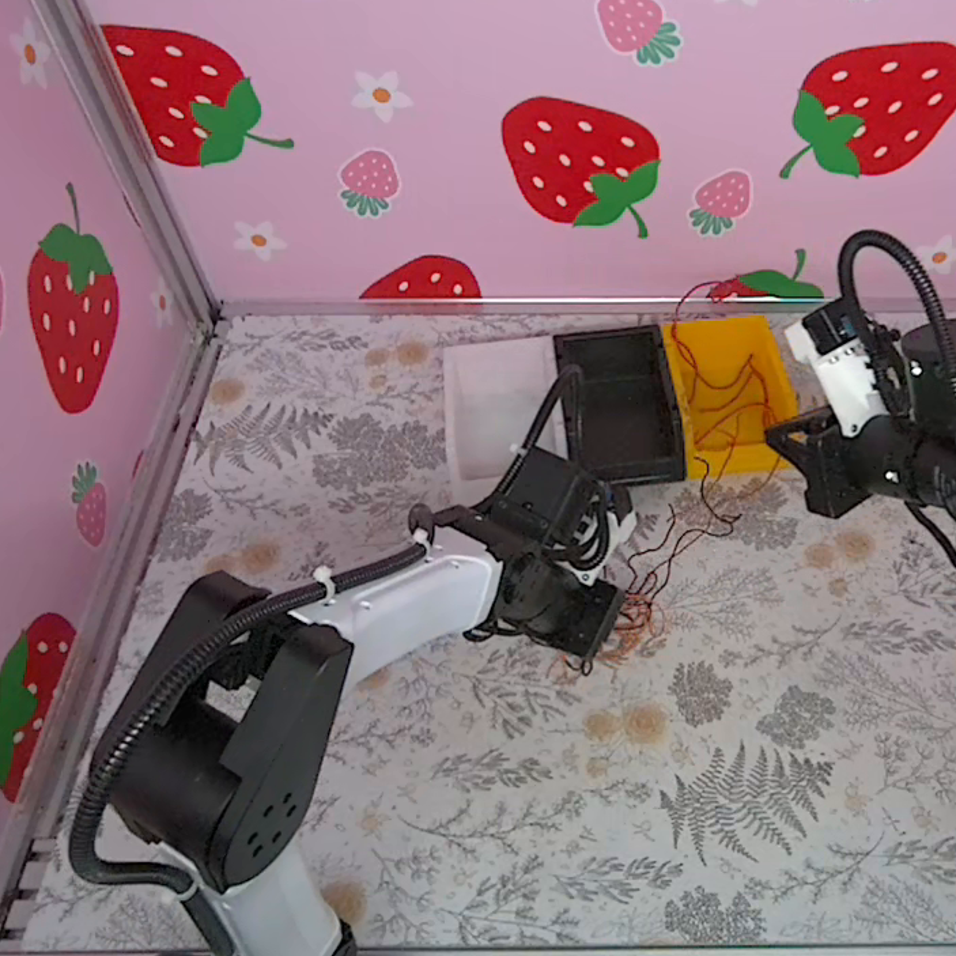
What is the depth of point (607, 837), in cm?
84.2
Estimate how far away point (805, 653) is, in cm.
94.4
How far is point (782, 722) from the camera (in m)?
0.903
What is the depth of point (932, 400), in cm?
61.2
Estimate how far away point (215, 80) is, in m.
1.030
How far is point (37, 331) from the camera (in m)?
0.932
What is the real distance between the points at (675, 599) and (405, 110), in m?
0.589
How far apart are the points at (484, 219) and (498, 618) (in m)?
0.608
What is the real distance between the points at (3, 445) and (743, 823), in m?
0.722
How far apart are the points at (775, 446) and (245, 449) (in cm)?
62.5
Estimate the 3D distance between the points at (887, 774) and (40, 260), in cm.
91.2
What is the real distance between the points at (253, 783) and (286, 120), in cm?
79.9
